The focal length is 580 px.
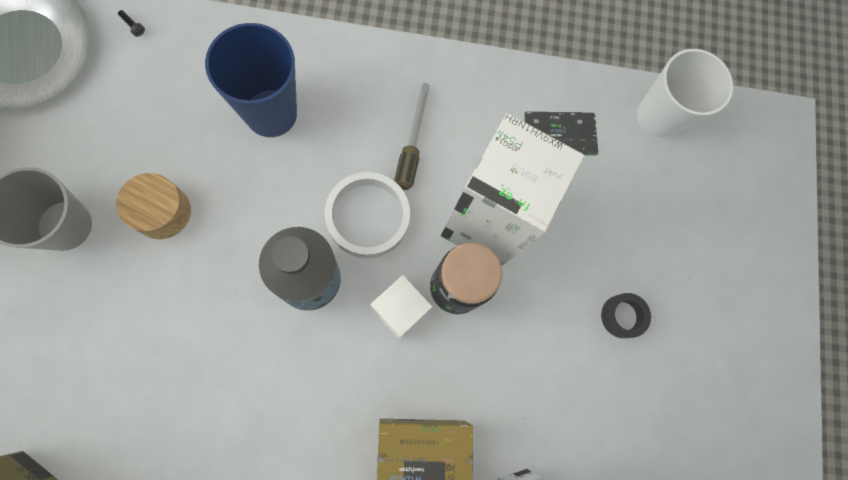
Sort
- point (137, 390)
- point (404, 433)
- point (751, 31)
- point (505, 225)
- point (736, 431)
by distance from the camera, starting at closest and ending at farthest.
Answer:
1. point (505, 225)
2. point (404, 433)
3. point (137, 390)
4. point (736, 431)
5. point (751, 31)

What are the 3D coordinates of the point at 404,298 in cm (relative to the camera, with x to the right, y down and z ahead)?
(-2.0, 5.9, 59.0)

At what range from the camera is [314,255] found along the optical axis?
51.2 cm

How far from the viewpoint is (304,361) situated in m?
0.611

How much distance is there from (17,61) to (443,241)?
0.513 m

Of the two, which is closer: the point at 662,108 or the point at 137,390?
the point at 137,390

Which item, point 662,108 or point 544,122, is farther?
point 544,122

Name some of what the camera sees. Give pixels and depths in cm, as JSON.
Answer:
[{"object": "cup", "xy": [690, 88], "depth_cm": 67.3}]

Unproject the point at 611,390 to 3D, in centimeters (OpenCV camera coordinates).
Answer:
(20.2, 16.2, 63.1)

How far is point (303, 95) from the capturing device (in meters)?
0.673

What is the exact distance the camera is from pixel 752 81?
1523 mm

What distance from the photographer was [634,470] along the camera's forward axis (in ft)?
2.020

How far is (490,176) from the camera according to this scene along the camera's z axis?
0.476m

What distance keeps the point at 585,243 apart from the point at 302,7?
1102mm

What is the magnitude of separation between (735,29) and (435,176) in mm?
1297

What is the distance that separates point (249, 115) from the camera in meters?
0.582

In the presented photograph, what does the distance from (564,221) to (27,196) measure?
565 mm

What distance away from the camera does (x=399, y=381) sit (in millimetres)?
615
